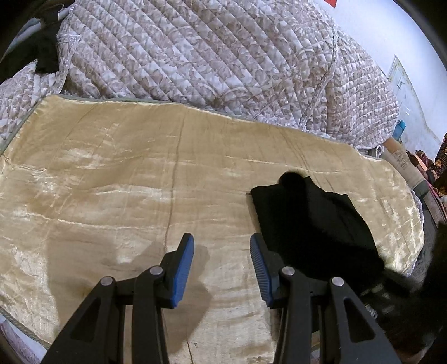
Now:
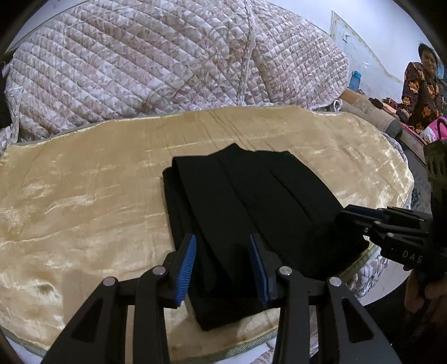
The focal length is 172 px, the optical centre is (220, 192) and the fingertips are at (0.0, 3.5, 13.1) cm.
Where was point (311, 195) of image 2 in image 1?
[362, 244]
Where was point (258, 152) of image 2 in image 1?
[329, 193]
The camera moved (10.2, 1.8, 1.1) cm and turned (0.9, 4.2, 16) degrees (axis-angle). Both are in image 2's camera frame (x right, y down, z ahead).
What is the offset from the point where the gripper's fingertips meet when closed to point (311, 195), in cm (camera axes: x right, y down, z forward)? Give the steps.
Match in image 1: (362, 244)
Lens distortion: too large to triangulate
Estimated depth ≈ 19.3 cm
Right of the camera ≈ 11.2 cm
Down from the camera ≈ 0.4 cm
Offset = (right, down, depth) - fingertips = (11.2, 0.4, 19.3) - (0.0, 3.5, 13.1) = (11.2, -3.1, 6.2) cm
Between the fingers? no
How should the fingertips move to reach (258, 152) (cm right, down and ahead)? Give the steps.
Match in image 1: (329, 193)
Lens distortion: too large to triangulate
Estimated depth ≈ 25.2 cm
Right of the camera ≈ 5.8 cm
Down from the camera ≈ -6.0 cm
Offset = (right, down, depth) - fingertips = (5.8, -6.0, 25.2) - (0.0, 3.5, 13.1) = (5.8, -9.5, 12.1) cm
Between the fingers? no
